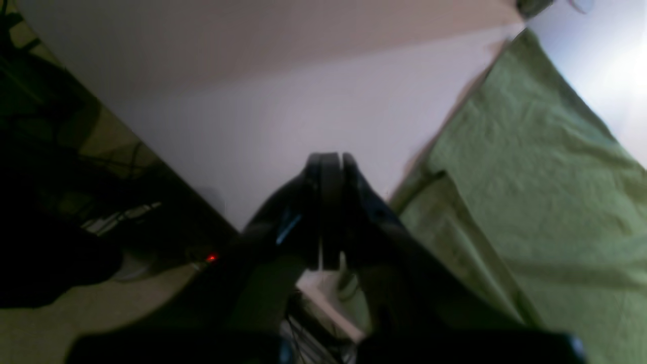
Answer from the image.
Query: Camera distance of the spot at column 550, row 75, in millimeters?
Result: Depth: 299mm.
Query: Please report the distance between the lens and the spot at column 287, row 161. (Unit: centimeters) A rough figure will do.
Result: 22cm from the camera.
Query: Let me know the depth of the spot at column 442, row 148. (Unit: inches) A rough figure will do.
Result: Roughly 10in.
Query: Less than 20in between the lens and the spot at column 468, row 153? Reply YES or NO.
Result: YES
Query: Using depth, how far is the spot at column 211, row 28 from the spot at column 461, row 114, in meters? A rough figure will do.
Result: About 0.24m.
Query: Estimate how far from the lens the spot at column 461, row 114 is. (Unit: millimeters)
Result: About 265mm from the camera.
